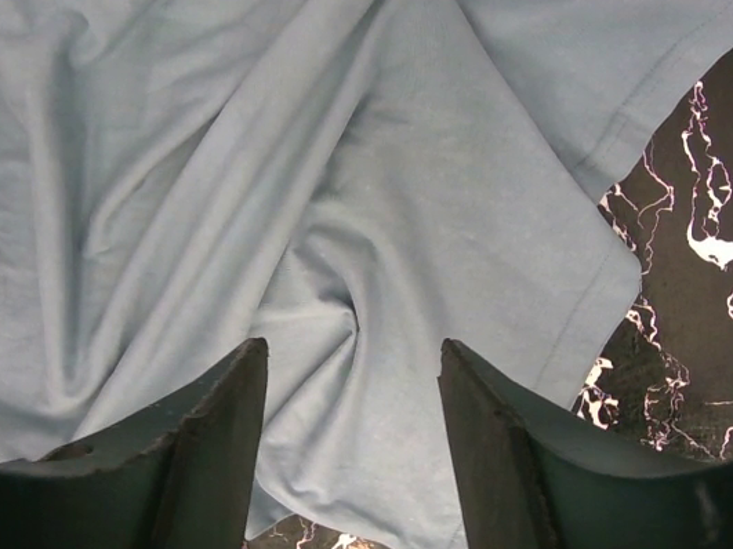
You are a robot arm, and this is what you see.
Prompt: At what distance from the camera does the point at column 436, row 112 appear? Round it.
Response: Roughly 12 inches from the viewpoint.

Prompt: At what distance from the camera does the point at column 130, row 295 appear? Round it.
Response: Roughly 14 inches from the viewpoint.

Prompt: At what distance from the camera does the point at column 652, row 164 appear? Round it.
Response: Roughly 12 inches from the viewpoint.

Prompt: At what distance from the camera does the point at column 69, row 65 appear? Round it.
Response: Roughly 12 inches from the viewpoint.

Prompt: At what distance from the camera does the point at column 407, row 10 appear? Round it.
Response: Roughly 11 inches from the viewpoint.

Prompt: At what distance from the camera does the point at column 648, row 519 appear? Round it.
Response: Roughly 2 inches from the viewpoint.

